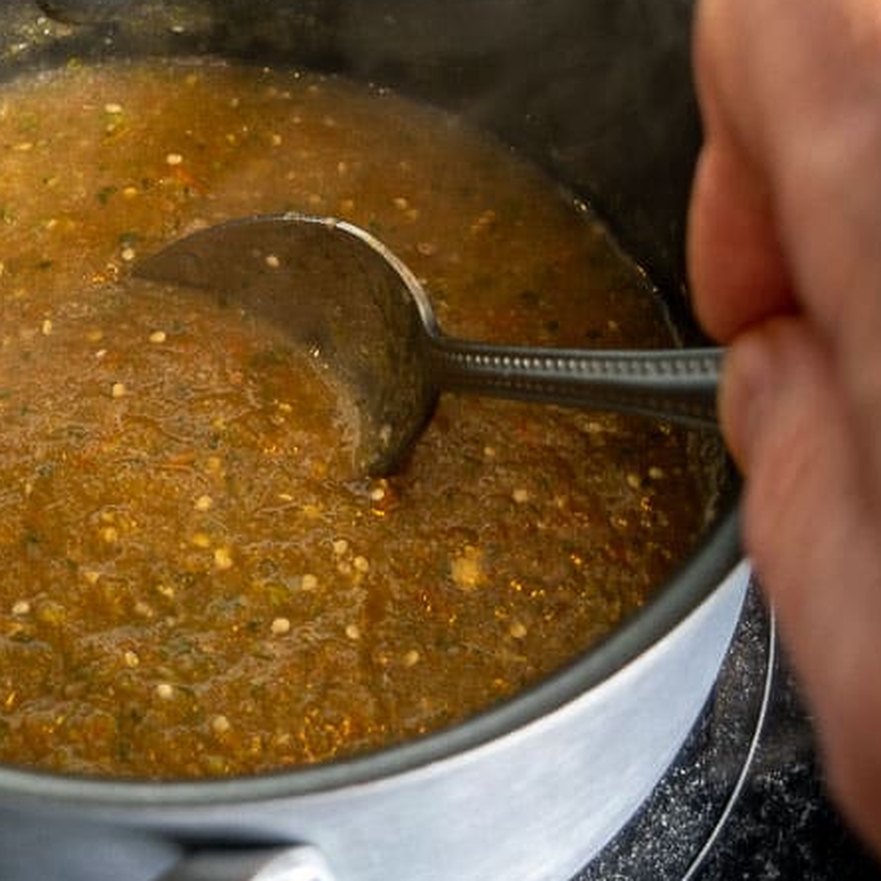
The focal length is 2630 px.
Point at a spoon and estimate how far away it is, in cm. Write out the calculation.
Position in the image: (406, 333)
Endpoints: (145, 258), (715, 424)
Apparent size = √((715 − 145)² + (424 − 258)²) = 594 px
Physical size ≈ 10.7 cm
Distance from the camera = focal length × physical size / apparent size = 2630 × 10.7 / 594 = 47.4 cm
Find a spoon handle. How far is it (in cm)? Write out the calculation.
Position in the image: (587, 377)
Endpoints: (428, 363), (715, 391)
Apparent size = √((715 − 428)² + (391 − 363)²) = 288 px
Physical size ≈ 4.2 cm
Distance from the camera = focal length × physical size / apparent size = 2630 × 4.2 / 288 = 38.4 cm
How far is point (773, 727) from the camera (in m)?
0.44
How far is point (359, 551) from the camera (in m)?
0.45
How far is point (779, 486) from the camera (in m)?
0.28
